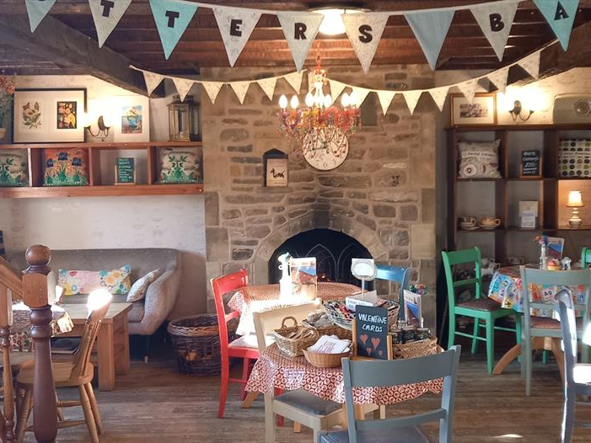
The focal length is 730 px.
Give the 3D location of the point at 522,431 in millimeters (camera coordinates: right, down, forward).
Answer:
(1343, 1247, 4251)

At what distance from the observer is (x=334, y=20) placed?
395cm

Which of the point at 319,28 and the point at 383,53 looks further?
the point at 383,53

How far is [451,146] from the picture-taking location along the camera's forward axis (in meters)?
6.45

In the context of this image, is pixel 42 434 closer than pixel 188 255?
Yes

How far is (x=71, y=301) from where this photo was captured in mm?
6365

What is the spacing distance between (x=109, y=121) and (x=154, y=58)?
120cm

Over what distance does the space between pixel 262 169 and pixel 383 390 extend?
137 inches

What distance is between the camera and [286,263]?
4.65 m

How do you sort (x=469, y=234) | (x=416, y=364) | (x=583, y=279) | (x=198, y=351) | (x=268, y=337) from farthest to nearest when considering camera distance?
(x=469, y=234)
(x=198, y=351)
(x=583, y=279)
(x=268, y=337)
(x=416, y=364)

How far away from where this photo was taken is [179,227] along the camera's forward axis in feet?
22.8

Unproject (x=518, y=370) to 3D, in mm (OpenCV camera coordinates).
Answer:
(1701, 1144, 5486)

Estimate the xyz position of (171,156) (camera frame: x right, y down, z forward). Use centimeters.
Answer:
(-111, -59, 659)

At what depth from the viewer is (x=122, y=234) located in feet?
23.0

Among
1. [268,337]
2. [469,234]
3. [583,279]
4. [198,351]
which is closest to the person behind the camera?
[268,337]

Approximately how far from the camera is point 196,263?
6.93 meters

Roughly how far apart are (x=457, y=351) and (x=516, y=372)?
118 inches

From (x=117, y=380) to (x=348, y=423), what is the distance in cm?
332

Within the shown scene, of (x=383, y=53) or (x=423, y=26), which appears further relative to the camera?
(x=383, y=53)

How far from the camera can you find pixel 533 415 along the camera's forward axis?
4.52 meters

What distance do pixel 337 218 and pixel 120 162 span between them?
2.05 m

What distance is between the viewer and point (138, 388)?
5.33m

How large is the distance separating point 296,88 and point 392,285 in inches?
73.3
